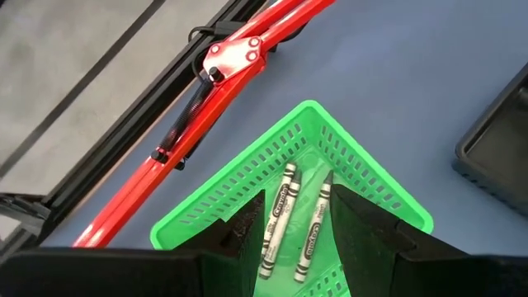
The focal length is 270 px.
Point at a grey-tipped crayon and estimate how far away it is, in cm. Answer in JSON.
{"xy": [268, 261], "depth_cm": 21.3}
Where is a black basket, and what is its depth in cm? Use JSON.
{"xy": [505, 140], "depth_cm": 20.4}
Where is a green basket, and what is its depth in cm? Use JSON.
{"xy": [307, 139], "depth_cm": 22.7}
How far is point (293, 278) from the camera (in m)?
0.214
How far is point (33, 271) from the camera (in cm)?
3.6
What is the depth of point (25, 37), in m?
1.773
